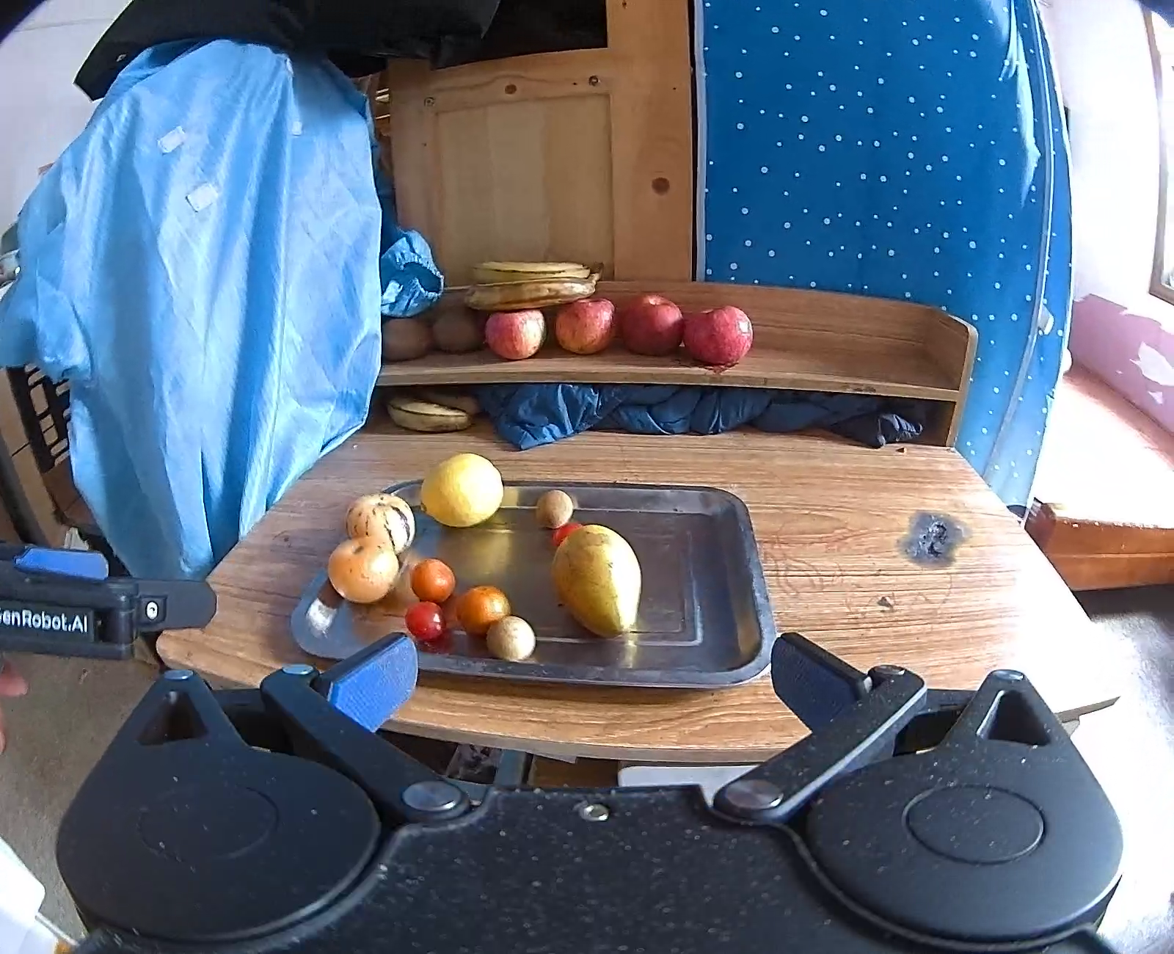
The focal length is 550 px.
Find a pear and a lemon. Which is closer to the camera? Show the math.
Pear: at (596, 568), depth ~ 30.5 cm
Lemon: at (462, 492), depth ~ 38.9 cm
Comparison: 30.5 < 38.9
Closer to the camera: pear
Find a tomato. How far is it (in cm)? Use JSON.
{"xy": [434, 581], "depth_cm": 33.4}
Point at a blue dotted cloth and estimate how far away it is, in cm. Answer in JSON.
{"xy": [886, 150], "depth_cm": 43.2}
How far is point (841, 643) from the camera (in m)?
0.302
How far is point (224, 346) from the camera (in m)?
0.396
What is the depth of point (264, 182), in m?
0.370
